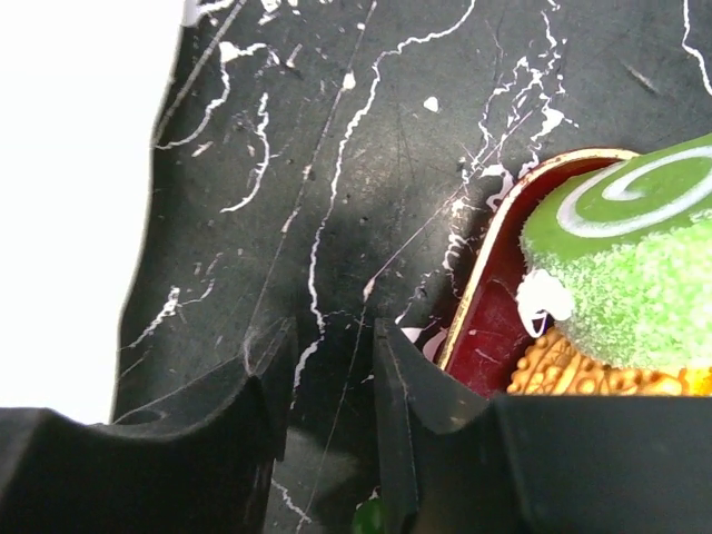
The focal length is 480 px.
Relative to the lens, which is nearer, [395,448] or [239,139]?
[395,448]

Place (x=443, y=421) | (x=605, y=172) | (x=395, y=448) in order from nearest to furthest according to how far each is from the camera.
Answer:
1. (x=443, y=421)
2. (x=395, y=448)
3. (x=605, y=172)

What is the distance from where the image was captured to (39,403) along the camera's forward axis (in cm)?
16.5

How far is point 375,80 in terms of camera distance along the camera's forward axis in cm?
15.1

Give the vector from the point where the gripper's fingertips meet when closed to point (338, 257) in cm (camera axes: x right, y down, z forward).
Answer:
(0.2, -2.2, 0.8)

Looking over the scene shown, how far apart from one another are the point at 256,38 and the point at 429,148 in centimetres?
6.5

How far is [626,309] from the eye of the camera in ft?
0.33

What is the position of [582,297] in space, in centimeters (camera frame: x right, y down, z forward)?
(5.0, 0.7, 10.7)

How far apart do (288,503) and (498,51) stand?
16.4 cm

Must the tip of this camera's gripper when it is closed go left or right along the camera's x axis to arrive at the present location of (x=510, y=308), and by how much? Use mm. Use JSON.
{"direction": "right", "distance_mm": 55}

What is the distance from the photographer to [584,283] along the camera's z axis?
105 millimetres

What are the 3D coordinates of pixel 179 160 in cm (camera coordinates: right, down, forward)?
(-5.8, -3.5, 15.8)

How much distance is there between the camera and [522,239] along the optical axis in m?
0.13

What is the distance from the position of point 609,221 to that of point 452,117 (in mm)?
62

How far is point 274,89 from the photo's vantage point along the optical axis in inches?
6.04

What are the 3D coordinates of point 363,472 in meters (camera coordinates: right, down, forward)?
(0.002, 0.070, 0.164)

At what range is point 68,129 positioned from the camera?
15.2 cm

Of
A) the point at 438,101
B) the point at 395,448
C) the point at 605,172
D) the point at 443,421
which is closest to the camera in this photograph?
the point at 443,421

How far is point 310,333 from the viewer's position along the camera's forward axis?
0.527 ft

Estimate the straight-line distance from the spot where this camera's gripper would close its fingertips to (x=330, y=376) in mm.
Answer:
22

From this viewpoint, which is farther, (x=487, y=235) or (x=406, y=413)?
(x=487, y=235)

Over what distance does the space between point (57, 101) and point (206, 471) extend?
0.454 feet

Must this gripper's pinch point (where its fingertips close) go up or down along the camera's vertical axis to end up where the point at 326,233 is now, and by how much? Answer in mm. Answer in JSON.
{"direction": "up", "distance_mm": 30}

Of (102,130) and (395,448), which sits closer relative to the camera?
(395,448)

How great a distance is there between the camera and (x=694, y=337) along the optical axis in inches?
3.84

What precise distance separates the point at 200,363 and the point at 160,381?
16 mm
